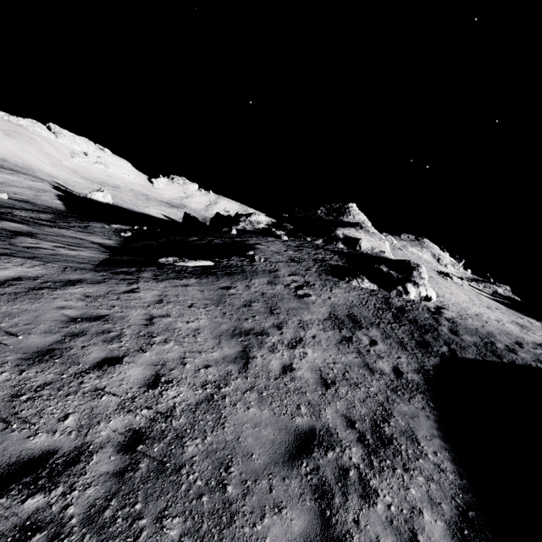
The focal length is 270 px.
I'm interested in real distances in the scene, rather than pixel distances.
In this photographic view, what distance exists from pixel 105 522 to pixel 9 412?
2.27 meters

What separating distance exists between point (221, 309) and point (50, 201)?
48.4 m

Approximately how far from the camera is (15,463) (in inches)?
134

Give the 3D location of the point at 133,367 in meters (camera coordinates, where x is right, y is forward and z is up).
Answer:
(-2.82, 5.56, -1.99)

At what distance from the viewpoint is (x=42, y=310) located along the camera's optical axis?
6645 mm

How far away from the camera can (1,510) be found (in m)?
2.96

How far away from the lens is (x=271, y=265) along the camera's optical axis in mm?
18469

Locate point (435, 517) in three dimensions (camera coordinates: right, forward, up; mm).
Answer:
(2502, 4117, -3738)

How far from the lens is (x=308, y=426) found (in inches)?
209

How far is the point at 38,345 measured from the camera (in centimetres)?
541

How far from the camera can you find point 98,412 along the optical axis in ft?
14.4

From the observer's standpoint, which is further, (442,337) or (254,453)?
(442,337)

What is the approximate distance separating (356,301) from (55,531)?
1464 cm

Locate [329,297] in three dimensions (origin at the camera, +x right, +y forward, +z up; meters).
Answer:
(3.24, 14.92, -1.47)

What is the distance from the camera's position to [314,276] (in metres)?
18.3

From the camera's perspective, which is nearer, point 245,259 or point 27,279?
point 27,279

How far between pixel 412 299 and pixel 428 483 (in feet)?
51.7

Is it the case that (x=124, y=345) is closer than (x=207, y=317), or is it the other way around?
(x=124, y=345)

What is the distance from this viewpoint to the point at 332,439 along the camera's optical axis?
202 inches

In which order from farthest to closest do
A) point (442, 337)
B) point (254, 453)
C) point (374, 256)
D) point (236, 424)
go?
point (374, 256)
point (442, 337)
point (236, 424)
point (254, 453)

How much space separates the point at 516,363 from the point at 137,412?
601 inches

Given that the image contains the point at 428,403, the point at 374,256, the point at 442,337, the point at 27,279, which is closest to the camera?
the point at 428,403

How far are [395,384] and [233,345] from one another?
495cm
